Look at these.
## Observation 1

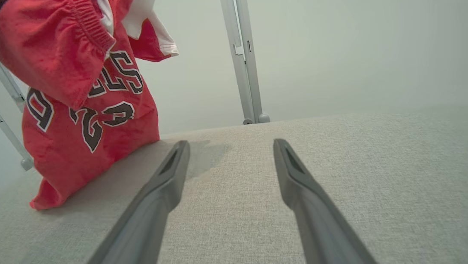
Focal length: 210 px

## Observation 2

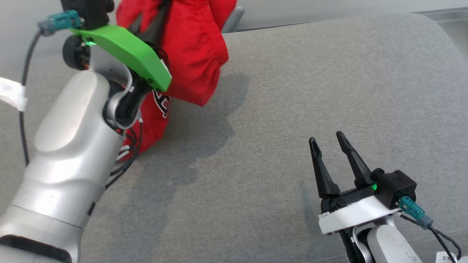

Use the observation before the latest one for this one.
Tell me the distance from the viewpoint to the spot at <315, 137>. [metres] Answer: 0.371
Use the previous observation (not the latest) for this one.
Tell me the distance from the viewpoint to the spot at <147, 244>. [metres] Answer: 0.061
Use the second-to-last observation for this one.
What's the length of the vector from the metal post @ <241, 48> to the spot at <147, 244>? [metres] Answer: 0.703
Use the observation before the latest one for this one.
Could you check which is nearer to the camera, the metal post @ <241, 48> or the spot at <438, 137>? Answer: spot at <438, 137>
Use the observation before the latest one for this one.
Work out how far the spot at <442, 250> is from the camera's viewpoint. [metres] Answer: 0.182
